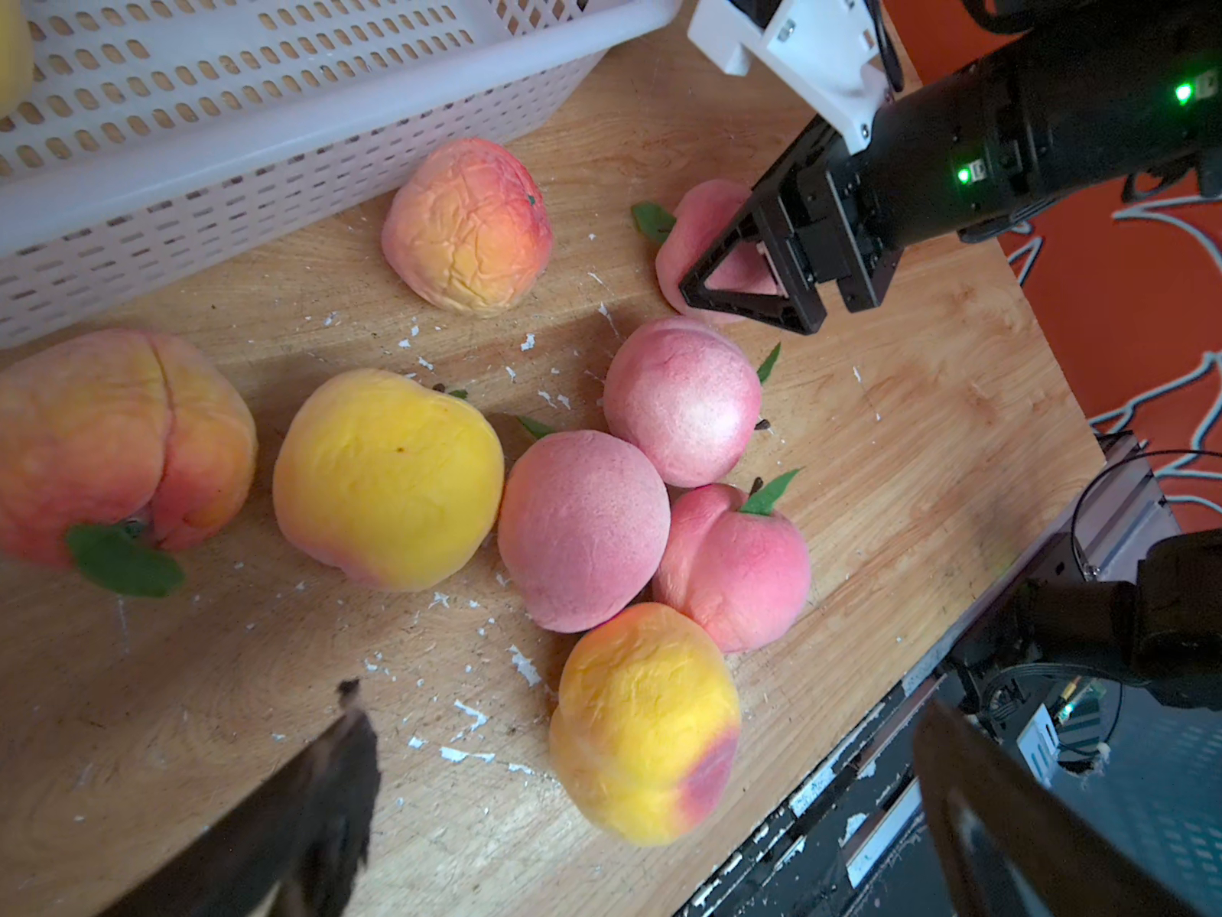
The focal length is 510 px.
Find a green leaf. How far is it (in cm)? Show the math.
Pixel: (117, 562)
Edge pixels: (69, 529), (169, 594)
Apparent size = sqrt((169 - 69)**2 + (594 - 529)**2) = 119 px
Actual size ~ 3.7 cm
Distance from the camera = focal length * actual size / apparent size = 510 * 3.7 / 119 = 15.9 cm
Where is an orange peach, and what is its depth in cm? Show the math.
Pixel: (469, 234)
Edge pixels: (417, 294), (525, 169)
Apparent size = sqrt((525 - 417)**2 + (294 - 169)**2) = 165 px
Actual size ~ 7.0 cm
Distance from the camera = focal length * actual size / apparent size = 510 * 7.0 / 165 = 21.6 cm
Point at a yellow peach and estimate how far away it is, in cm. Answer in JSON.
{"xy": [387, 473], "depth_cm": 16.9}
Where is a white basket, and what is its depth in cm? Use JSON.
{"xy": [76, 215], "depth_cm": 12.2}
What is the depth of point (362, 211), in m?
0.258
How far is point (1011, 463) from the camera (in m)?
0.448
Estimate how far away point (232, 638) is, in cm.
19.7
